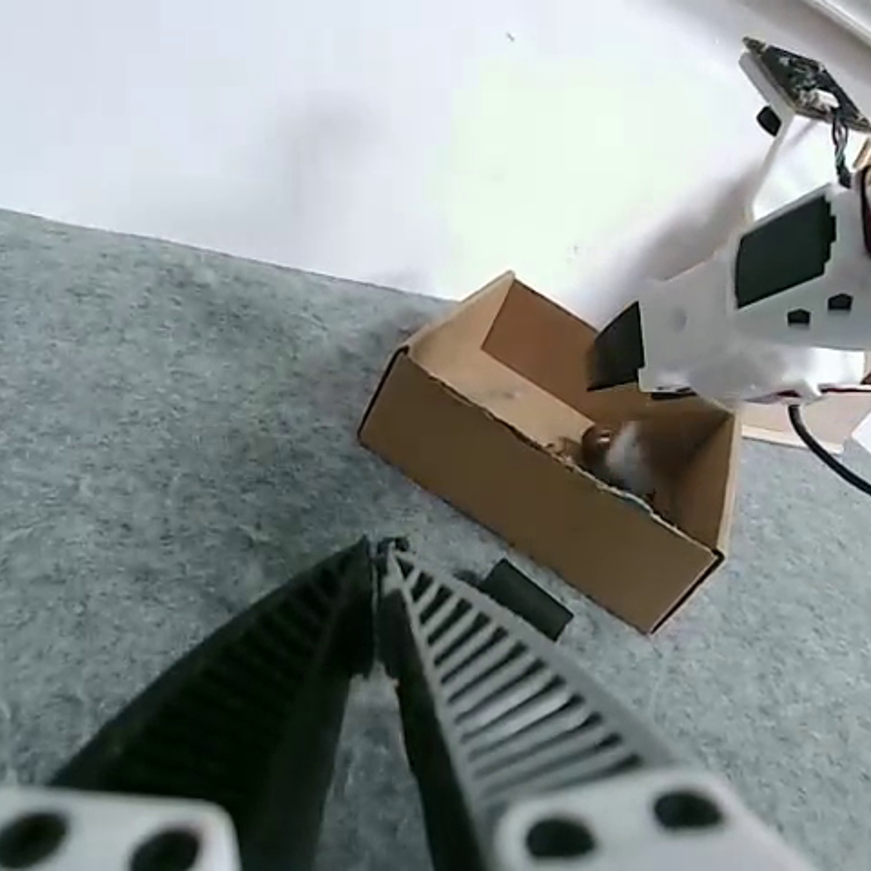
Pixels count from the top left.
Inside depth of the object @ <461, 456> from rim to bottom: 46 millimeters
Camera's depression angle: 31°
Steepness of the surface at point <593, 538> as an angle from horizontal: 87°
